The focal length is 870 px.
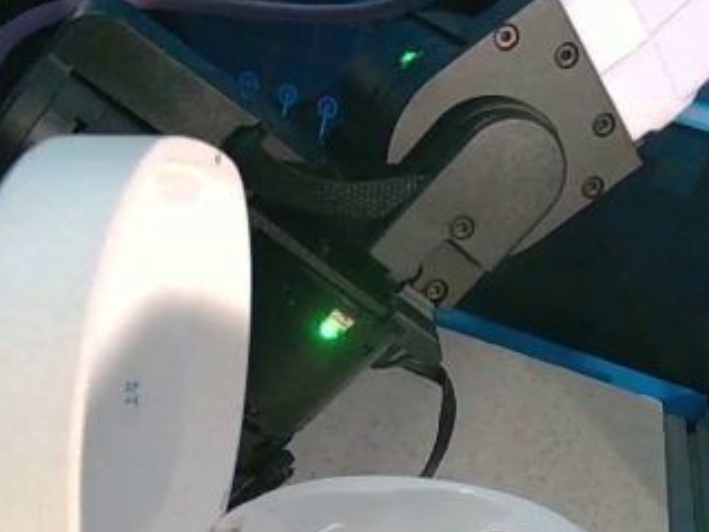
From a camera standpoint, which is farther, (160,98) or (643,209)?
(643,209)

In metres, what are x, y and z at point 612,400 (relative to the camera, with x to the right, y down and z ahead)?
(0.196, 0.102, 0.640)

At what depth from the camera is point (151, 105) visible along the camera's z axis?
220 mm

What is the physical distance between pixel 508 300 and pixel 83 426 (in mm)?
699

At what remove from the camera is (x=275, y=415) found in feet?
0.827

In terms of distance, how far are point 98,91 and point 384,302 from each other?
0.295 ft

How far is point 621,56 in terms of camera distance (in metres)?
0.228

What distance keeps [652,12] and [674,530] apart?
393mm

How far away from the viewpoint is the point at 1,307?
0.064 metres

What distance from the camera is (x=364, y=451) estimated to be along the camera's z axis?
1.647ft

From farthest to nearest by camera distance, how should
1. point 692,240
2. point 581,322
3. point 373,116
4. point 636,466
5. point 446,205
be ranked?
1. point 581,322
2. point 692,240
3. point 636,466
4. point 373,116
5. point 446,205

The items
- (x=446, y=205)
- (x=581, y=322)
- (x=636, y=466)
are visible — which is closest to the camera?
(x=446, y=205)

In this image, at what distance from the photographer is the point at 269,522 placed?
0.279 feet

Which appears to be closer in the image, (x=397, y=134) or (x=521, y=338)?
(x=397, y=134)

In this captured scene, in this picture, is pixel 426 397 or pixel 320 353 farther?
pixel 426 397

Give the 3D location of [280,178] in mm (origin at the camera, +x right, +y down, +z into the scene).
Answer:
(-19, -22, 224)

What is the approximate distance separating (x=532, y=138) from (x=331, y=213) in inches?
2.15

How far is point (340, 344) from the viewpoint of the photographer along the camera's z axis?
0.243 m

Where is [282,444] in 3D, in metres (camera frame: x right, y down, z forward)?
(-0.022, 0.055, 0.265)

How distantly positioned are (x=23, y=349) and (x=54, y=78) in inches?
6.46

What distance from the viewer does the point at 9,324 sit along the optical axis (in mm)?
63

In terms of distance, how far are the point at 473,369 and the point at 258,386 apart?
408 mm

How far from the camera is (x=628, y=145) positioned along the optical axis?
9.20 inches
